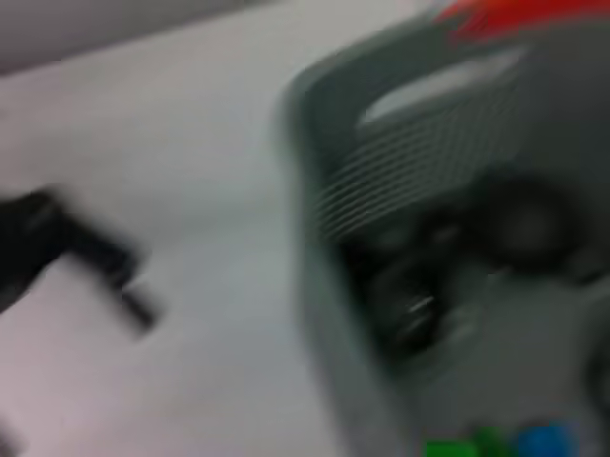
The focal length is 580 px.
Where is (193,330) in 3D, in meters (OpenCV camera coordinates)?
(-0.086, 0.073, 0.425)

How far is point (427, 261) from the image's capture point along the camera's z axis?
0.429m

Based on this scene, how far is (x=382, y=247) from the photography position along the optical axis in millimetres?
445

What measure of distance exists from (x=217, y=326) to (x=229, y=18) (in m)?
0.351

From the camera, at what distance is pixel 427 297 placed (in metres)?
0.422

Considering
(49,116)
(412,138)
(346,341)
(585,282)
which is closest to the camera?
(346,341)

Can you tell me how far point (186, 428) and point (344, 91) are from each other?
242mm

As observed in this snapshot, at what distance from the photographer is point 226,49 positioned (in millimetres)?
589

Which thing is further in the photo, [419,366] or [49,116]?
[49,116]

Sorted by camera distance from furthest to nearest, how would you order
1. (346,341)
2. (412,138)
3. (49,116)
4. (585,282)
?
(49,116), (585,282), (412,138), (346,341)

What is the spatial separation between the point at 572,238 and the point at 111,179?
37.9cm

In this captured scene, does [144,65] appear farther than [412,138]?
Yes

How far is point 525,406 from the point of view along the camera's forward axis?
411 millimetres

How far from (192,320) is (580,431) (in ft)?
0.932

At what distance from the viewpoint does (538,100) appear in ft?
1.412

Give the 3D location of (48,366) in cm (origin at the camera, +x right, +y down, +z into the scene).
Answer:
(-18.5, 9.5, 41.2)

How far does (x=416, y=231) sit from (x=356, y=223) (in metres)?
0.052

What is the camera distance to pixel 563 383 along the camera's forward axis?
42.0 cm

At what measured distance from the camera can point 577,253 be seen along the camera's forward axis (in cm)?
45.9

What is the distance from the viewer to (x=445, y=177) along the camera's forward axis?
0.454 meters

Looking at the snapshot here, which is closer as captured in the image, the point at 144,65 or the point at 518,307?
the point at 518,307

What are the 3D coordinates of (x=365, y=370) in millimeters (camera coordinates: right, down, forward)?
(24, 62, 257)
